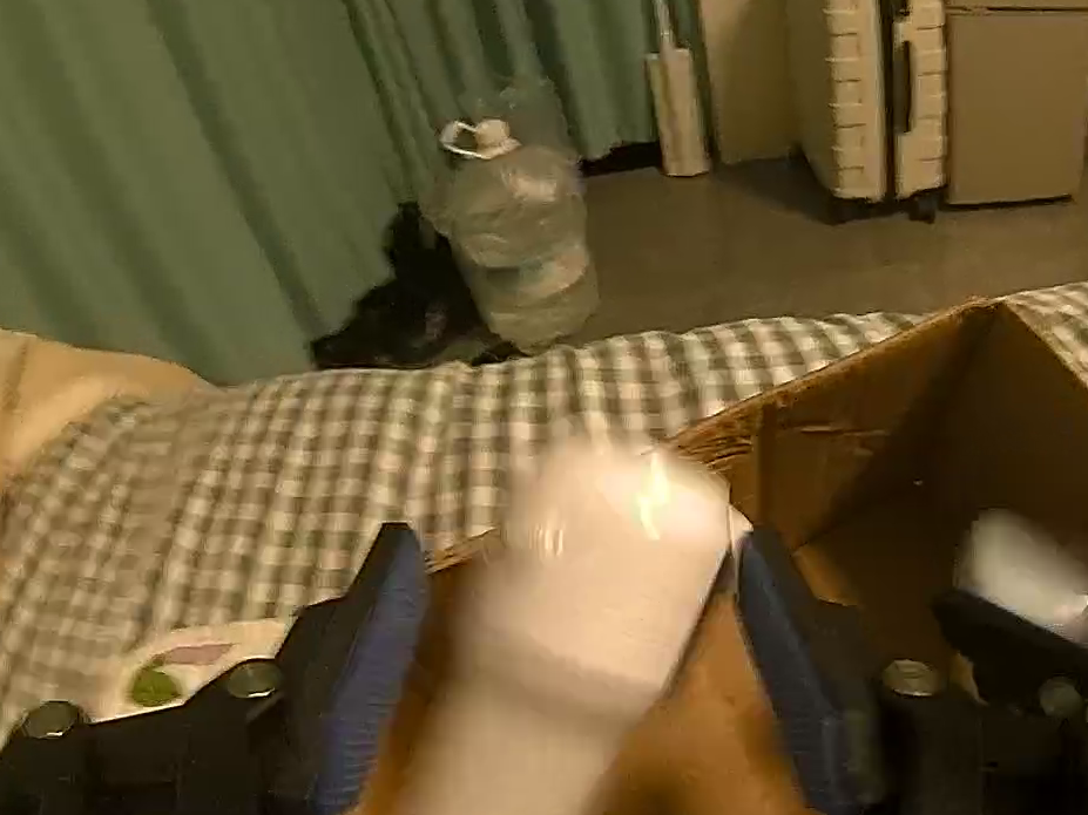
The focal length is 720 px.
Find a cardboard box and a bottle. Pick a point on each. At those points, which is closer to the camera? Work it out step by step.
Cardboard box: pixel (873, 462), depth ~ 23.9 cm
Bottle: pixel (515, 197), depth ~ 137.6 cm
Comparison: 23.9 < 137.6
Answer: cardboard box
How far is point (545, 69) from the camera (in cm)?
192.4
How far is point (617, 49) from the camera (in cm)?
187.5
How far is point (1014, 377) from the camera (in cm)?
19.7
